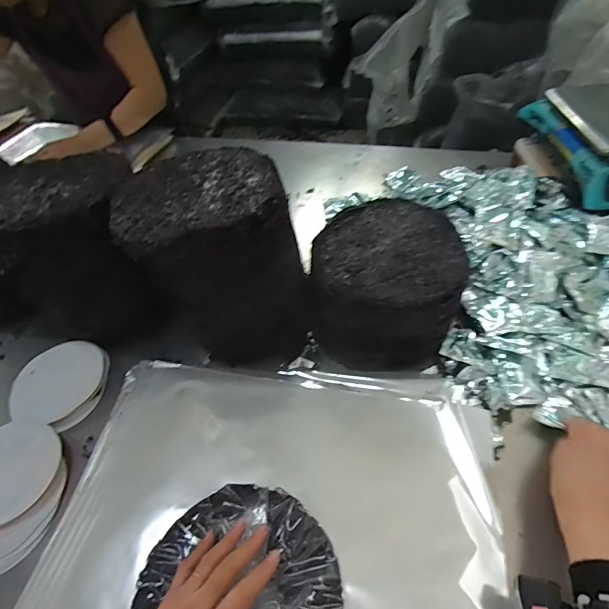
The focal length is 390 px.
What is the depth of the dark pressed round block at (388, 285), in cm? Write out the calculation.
Endpoints: (388, 198), (388, 372)
Physical span: about 25.0 cm
Span in pixels = 372 - 198 = 174 px
Distance = focal length * physical span / span in pixels = 390 * 25.0 / 174 = 56.0 cm
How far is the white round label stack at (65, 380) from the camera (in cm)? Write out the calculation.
Endpoints: (11, 386), (105, 386)
Physical span: about 14.0 cm
Span in pixels = 105 - 11 = 94 px
Distance = focal length * physical span / span in pixels = 390 * 14.0 / 94 = 58.1 cm
